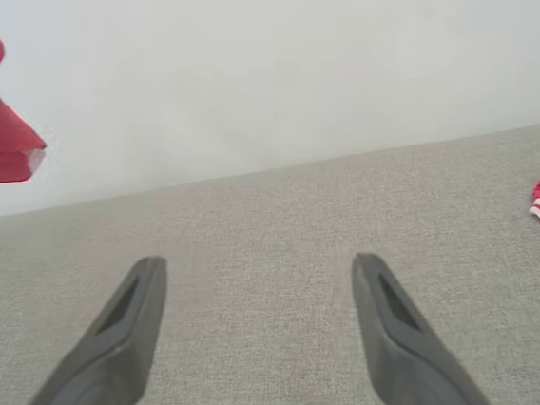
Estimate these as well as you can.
the spot at pixel (373, 9) depth value:
54.2 cm
greater camera distance (the spot at pixel (354, 162), the spot at pixel (344, 122)):
The spot at pixel (344, 122)
the spot at pixel (532, 271) camera range:
26.1 cm
depth of the spot at pixel (221, 390):
24.1 cm
closer to viewer the spot at pixel (24, 232) vs the spot at pixel (175, 319):
The spot at pixel (175, 319)
the spot at pixel (221, 390) to the spot at pixel (175, 319) dist:
7.1 cm
distance the spot at pixel (373, 9) to the spot at pixel (354, 162):
20.2 cm
